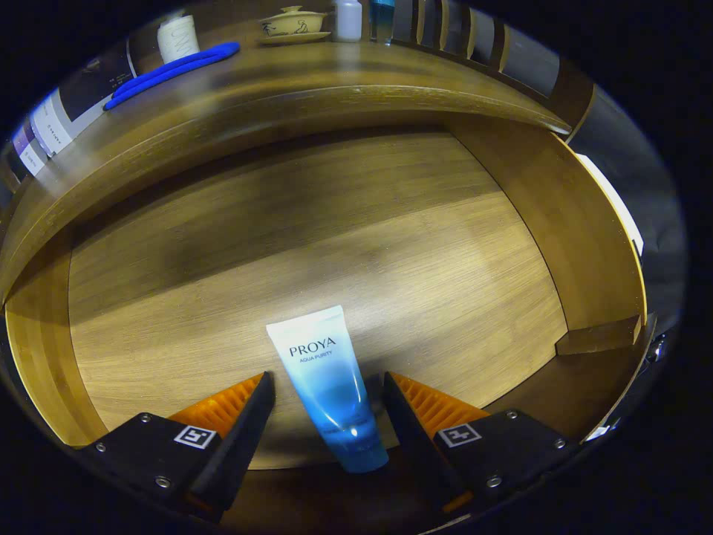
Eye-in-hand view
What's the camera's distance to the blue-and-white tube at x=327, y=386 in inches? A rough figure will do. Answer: 5
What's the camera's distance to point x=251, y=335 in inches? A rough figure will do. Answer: 6
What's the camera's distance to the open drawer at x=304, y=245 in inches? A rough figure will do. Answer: 7
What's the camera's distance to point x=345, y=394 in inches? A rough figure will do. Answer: 5
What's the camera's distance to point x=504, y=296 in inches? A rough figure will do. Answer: 7
